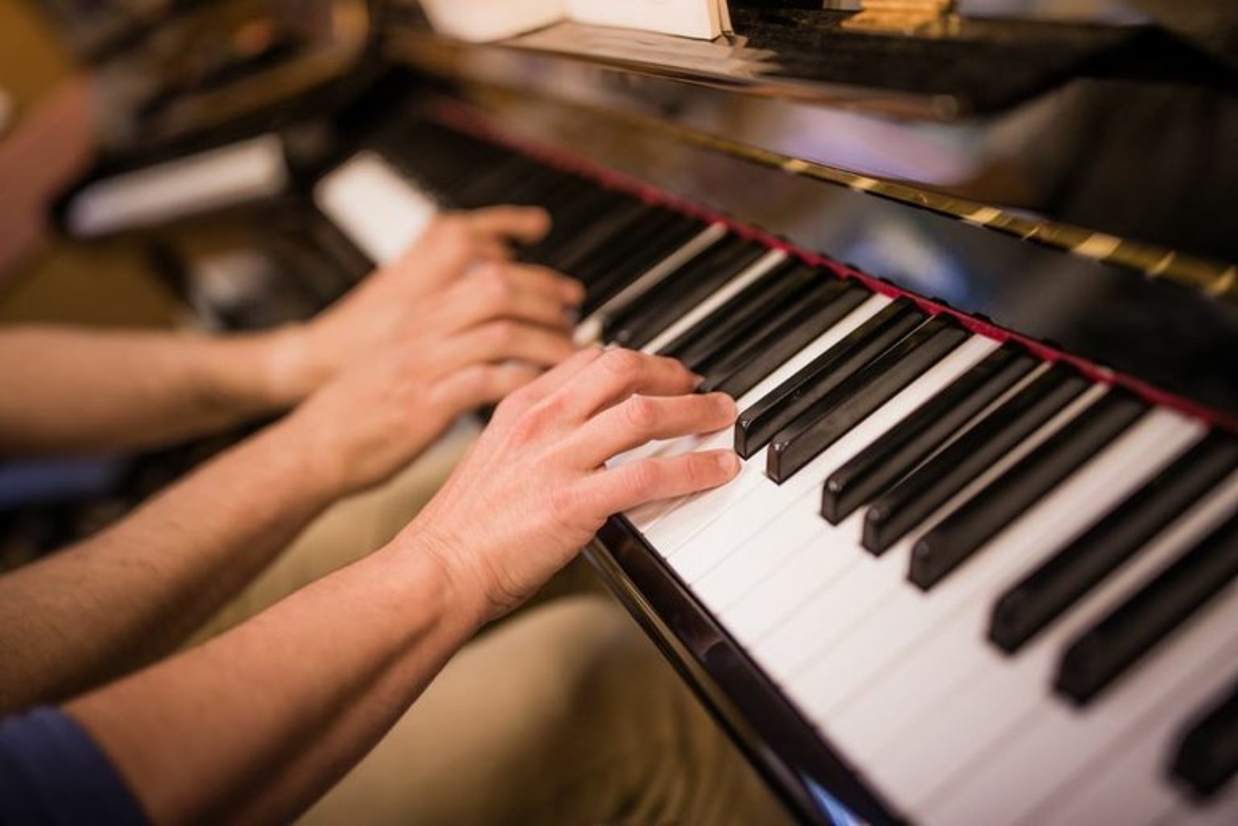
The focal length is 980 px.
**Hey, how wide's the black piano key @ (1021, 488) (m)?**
0.013 meters

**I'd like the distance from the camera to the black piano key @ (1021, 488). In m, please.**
0.294 meters

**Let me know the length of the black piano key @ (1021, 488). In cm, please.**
8.7 centimeters

